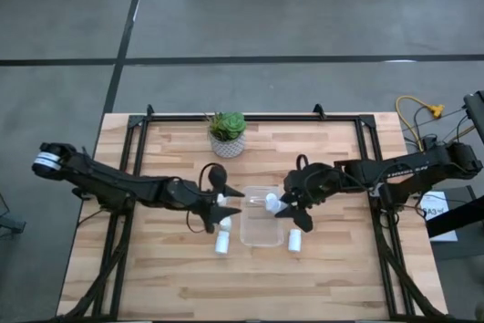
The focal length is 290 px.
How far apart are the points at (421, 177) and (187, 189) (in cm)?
63.3
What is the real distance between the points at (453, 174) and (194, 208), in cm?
63.6
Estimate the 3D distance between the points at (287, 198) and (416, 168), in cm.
33.4
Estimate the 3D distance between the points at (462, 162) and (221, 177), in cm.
58.1
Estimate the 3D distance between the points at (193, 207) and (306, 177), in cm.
30.6
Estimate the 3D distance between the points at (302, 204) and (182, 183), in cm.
32.1
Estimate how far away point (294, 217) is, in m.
0.74
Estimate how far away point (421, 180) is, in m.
0.80
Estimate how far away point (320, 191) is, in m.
0.75
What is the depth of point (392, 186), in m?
0.90
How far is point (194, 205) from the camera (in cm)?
77.0
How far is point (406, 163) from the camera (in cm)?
67.9
